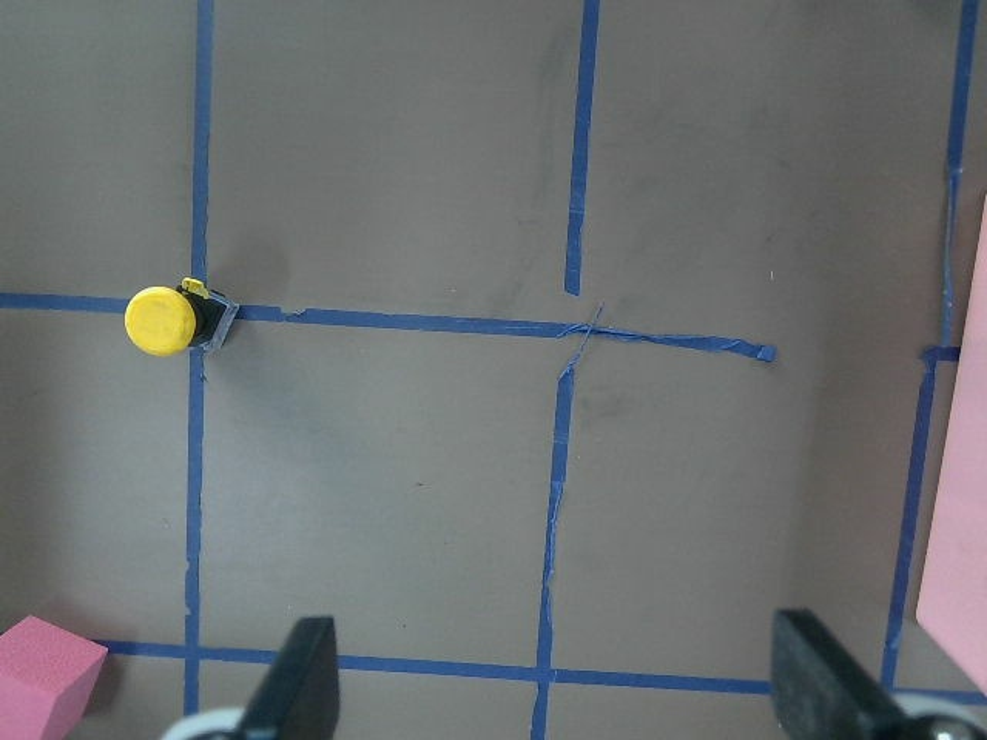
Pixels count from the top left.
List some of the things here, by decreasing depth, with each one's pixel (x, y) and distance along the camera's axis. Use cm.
1. pink cube: [48, 674]; 45.0 cm
2. yellow and black bottle: [159, 321]; 39.2 cm

